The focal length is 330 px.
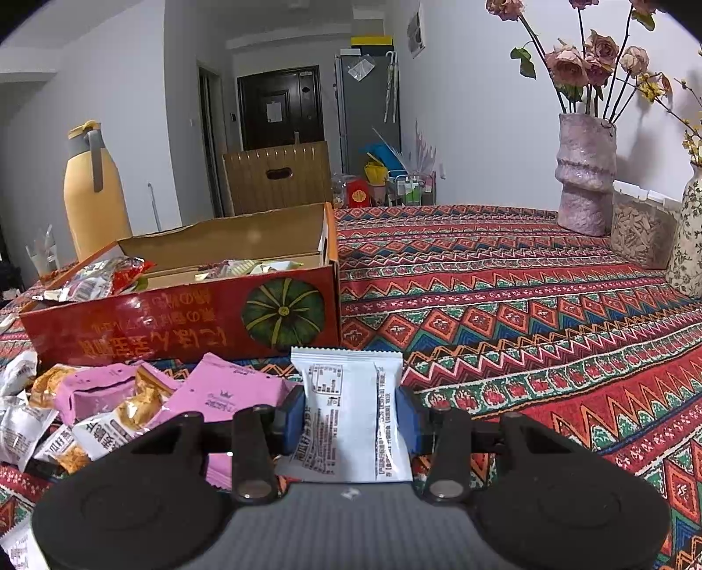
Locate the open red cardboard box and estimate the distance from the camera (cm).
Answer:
[184,320], 21.5 cm

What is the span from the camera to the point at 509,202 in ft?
3.460

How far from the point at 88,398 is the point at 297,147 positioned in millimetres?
1177

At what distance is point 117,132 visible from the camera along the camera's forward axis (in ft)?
6.475

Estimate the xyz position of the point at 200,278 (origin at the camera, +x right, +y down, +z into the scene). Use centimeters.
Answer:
(-19.3, -4.9, 38.3)

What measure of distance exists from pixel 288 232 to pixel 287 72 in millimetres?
4735

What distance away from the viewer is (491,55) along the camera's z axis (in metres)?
0.870

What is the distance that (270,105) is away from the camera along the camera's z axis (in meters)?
3.879

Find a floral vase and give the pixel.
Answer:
(688, 245)

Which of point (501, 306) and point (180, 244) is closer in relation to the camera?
point (501, 306)

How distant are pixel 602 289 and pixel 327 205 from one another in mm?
355

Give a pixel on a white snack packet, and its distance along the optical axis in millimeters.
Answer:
[346, 412], 125 millimeters

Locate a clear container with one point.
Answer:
[636, 233]

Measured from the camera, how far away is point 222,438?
0.278 feet

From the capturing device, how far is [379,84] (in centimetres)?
242.4

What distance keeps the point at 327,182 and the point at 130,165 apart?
228.1 centimetres

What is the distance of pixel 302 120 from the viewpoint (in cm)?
404.6

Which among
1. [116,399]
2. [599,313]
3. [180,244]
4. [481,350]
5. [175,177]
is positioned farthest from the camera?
[175,177]

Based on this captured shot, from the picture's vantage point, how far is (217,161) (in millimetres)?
3318

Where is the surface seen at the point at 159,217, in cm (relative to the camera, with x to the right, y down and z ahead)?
(-171.5, -88.0, 244.6)

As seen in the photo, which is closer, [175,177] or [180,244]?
[180,244]
